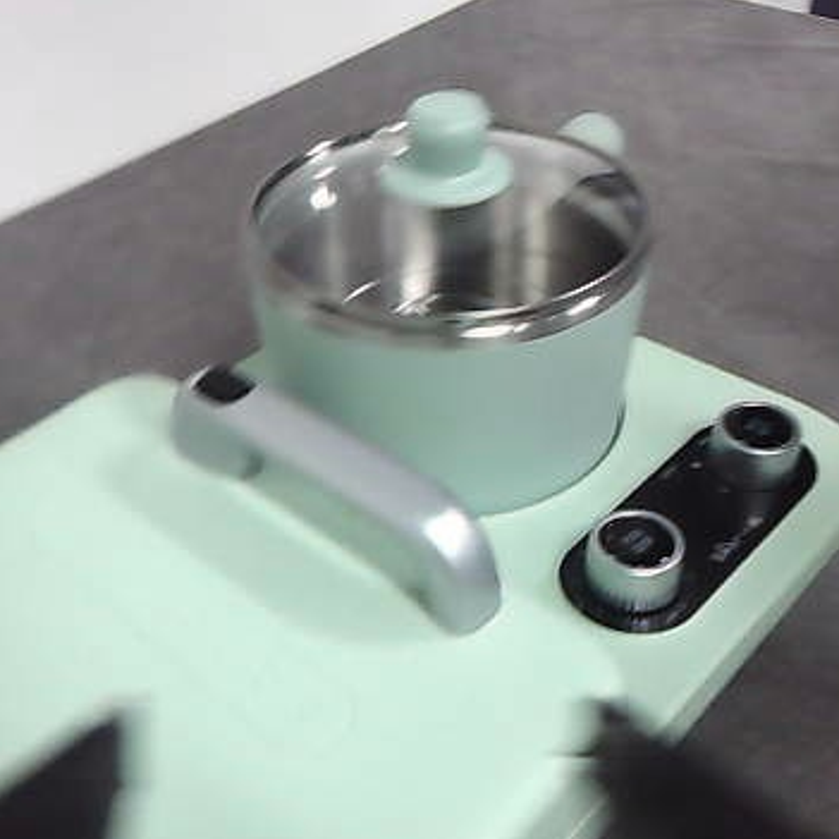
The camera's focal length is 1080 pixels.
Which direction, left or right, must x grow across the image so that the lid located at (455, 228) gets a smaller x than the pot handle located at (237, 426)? left
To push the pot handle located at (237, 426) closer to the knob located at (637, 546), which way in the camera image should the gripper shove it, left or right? right
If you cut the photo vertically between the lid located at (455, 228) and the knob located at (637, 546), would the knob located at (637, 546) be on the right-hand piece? yes
